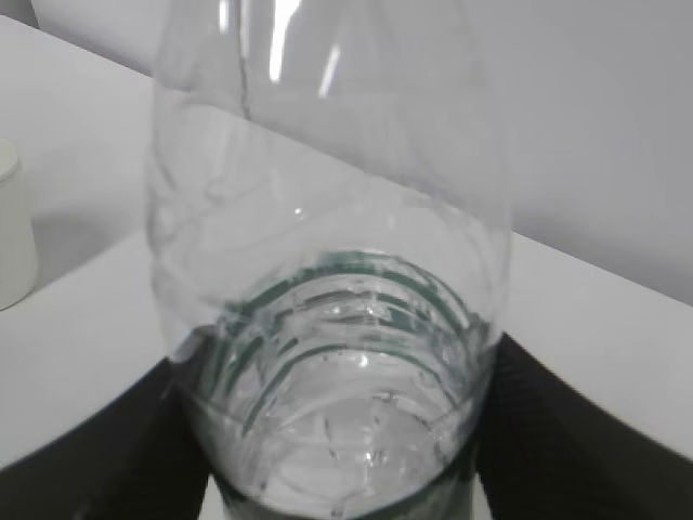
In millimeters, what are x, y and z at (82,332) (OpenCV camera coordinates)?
(-157, 54, 317)

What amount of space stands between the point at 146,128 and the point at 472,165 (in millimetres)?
290

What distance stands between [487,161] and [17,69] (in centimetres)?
50.2

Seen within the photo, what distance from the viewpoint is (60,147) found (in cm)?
45.8

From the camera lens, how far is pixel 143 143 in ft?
1.514

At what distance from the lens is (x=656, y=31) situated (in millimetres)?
283

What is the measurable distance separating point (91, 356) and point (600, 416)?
0.292m

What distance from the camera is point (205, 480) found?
10.6 centimetres

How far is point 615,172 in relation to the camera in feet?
1.115

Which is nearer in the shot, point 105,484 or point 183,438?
point 105,484

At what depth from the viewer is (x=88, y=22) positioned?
1.975 feet

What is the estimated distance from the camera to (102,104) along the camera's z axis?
1.677 feet

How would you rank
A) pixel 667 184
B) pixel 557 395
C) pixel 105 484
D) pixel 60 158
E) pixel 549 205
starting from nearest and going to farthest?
pixel 105 484 < pixel 557 395 < pixel 667 184 < pixel 549 205 < pixel 60 158

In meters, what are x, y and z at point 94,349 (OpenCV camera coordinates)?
(-0.146, 0.063, 0.308)

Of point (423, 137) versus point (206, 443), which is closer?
point (206, 443)

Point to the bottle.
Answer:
[336, 270]

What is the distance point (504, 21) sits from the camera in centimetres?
32.7

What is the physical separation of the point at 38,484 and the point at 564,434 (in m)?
0.069
